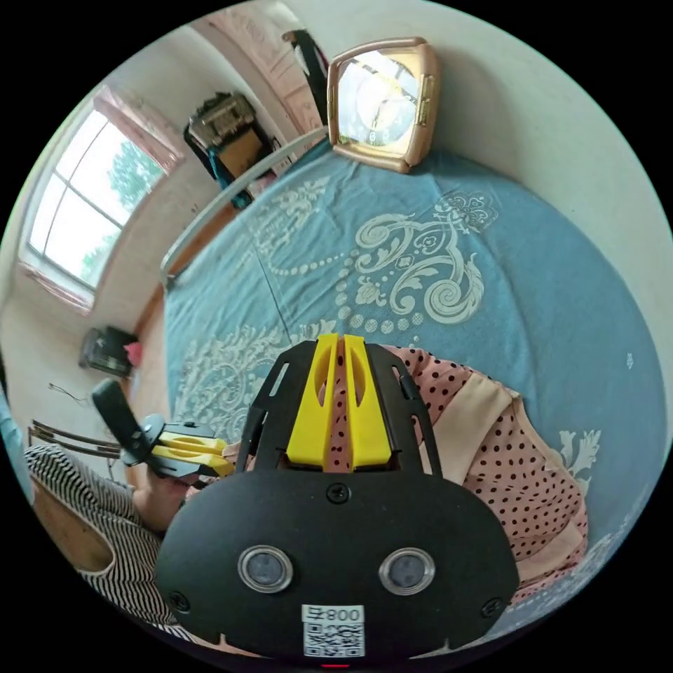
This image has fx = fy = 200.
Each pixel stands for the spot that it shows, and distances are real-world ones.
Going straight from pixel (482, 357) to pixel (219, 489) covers 23.6 cm.
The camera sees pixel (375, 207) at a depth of 30.4 cm.
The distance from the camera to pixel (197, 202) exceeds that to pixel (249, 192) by 21.7 cm.
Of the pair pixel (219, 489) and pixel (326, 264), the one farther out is pixel (326, 264).
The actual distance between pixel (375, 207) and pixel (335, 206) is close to 8.9 cm.
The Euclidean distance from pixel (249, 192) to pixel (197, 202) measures 92.2 cm.
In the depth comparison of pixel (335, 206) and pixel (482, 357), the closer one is pixel (482, 357).
